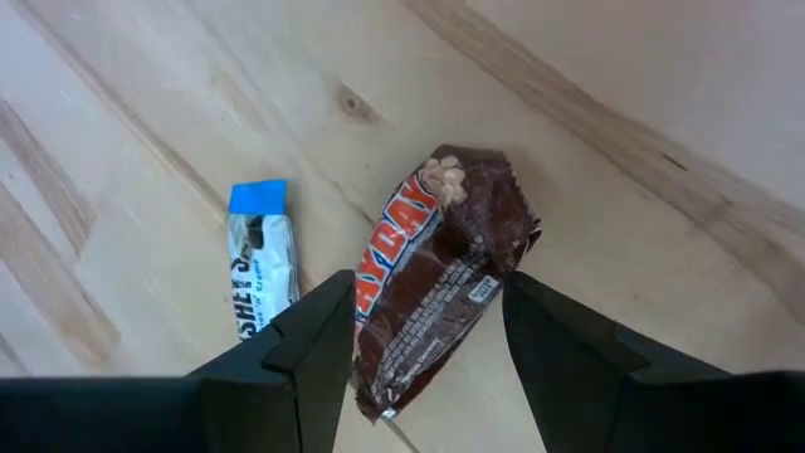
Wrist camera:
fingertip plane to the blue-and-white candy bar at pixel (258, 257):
4.5 cm
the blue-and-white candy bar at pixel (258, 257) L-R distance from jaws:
left 6.4 cm
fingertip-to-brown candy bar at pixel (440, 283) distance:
1.1 cm
